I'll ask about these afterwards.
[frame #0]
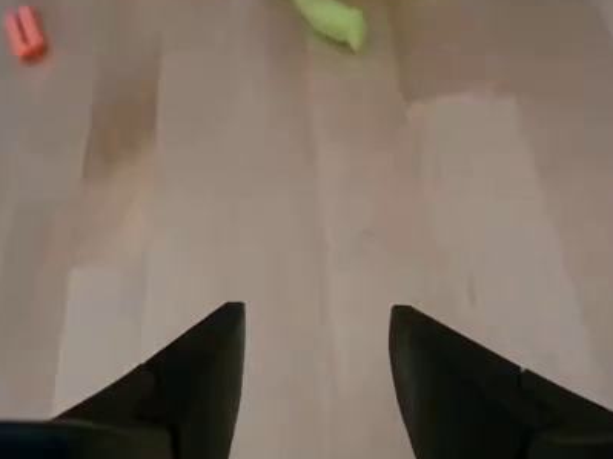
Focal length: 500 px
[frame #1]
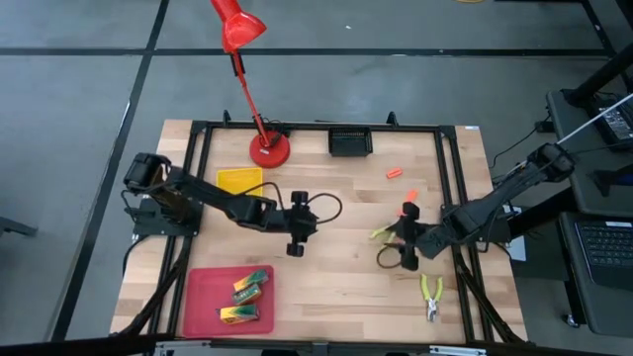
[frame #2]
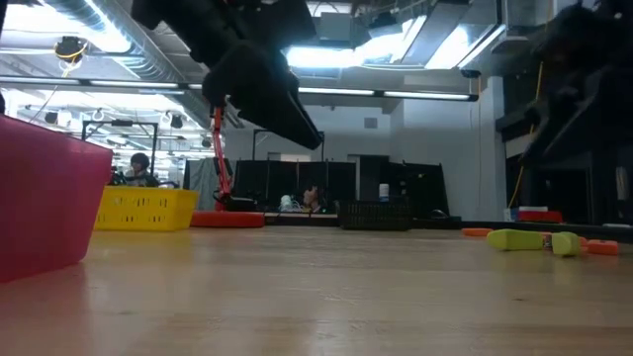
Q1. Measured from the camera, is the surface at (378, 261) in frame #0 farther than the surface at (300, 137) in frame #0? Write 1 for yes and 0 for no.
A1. 0

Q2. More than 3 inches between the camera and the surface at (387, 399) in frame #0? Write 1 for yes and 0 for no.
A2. 1

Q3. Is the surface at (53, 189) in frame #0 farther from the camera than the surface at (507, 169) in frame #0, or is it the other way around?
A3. surface at (53, 189) in frame #0

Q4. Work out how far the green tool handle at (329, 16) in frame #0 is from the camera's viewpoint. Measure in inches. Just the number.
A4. 10.8

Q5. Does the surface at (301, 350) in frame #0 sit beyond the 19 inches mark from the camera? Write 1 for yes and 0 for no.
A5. 0

